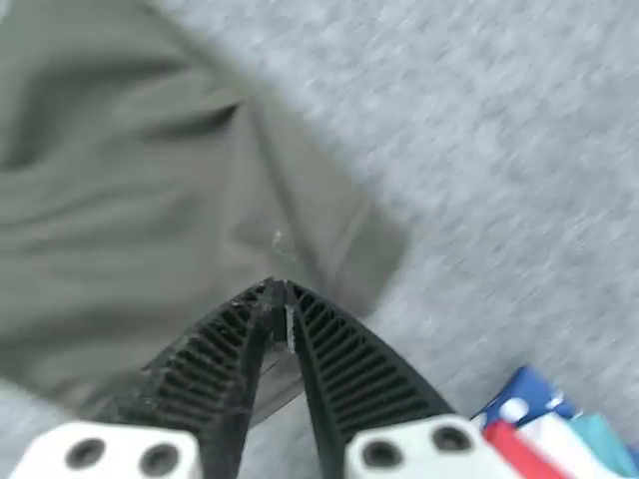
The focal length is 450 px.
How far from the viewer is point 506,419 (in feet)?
0.757

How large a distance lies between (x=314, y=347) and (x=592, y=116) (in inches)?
7.53

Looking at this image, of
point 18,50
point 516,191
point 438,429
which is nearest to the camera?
point 438,429

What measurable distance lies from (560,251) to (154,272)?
7.87 inches

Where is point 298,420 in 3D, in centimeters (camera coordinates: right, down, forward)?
(-0.8, 9.6, 23.3)

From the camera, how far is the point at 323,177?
0.205m

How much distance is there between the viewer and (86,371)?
210 mm

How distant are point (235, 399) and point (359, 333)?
3.3 centimetres

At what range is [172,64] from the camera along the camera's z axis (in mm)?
186

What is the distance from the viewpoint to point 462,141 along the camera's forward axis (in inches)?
8.29

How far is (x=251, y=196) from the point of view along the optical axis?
7.98 inches

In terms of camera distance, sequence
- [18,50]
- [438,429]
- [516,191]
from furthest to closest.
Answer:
1. [516,191]
2. [18,50]
3. [438,429]

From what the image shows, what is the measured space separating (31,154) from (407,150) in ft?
0.523

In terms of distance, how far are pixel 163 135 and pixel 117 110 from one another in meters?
0.020

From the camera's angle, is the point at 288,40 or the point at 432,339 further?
the point at 432,339

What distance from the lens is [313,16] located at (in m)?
0.190

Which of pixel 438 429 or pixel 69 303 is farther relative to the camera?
pixel 69 303

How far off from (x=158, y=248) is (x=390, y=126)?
117mm

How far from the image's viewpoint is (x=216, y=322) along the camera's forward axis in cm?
11.3

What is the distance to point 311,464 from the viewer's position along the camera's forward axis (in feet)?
0.791

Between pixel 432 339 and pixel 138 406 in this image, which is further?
pixel 432 339

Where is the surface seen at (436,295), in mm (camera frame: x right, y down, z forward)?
(62, 31, 228)

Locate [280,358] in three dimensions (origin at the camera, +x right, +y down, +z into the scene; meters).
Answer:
(-0.017, 0.061, 0.220)
